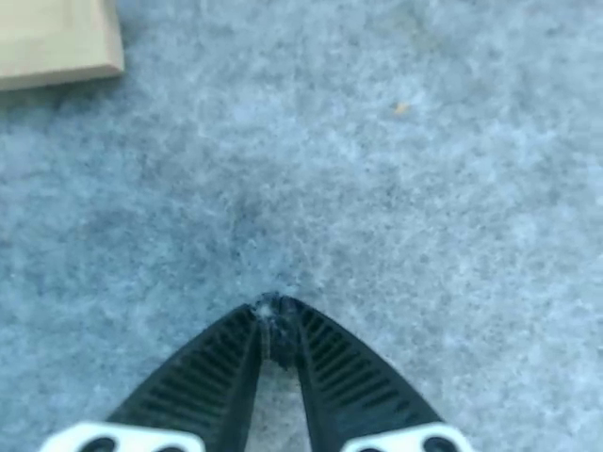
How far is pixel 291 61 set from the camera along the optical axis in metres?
0.112

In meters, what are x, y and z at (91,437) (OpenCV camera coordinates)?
(-0.038, 0.036, 0.073)

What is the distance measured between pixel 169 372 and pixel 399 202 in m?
0.070

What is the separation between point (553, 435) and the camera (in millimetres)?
122

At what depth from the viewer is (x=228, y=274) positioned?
119mm

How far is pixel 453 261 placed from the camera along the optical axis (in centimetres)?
11.7

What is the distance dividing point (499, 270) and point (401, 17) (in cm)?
7.3

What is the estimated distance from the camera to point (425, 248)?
0.382 ft

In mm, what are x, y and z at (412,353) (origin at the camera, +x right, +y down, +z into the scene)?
(28, 36, 120)

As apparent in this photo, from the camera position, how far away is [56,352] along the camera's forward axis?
12.2 centimetres

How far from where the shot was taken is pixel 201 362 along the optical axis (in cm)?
9.4

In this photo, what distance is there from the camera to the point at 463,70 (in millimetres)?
113

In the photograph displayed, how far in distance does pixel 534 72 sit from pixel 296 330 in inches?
3.63

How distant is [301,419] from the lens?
0.120 meters

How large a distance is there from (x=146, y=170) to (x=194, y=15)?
0.043m

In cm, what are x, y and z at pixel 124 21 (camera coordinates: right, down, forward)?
(-4.9, -5.4, 11.3)
